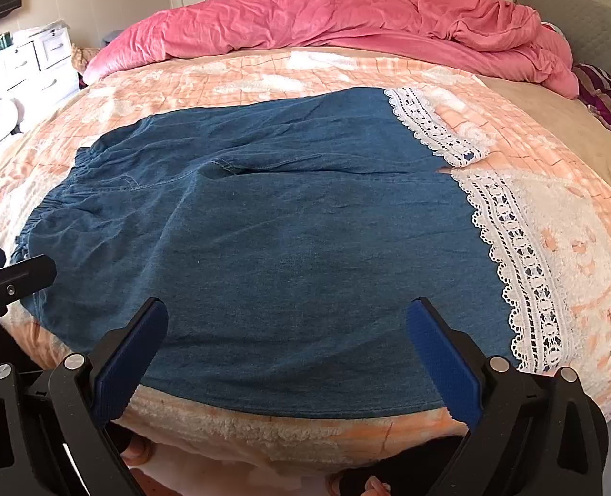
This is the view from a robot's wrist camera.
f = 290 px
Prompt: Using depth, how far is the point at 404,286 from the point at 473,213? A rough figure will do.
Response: 4 in.

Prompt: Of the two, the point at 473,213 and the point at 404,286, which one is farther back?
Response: The point at 473,213.

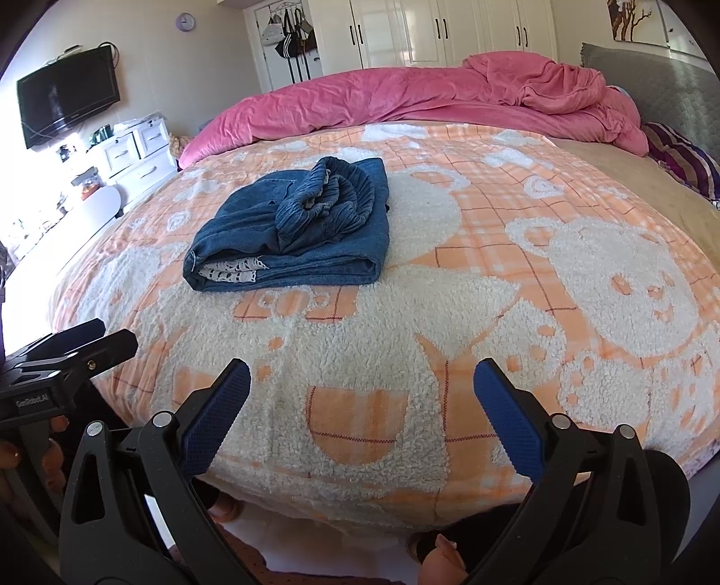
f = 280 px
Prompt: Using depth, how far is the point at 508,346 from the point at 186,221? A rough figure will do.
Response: 19 in.

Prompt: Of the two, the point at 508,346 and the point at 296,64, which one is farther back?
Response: The point at 296,64.

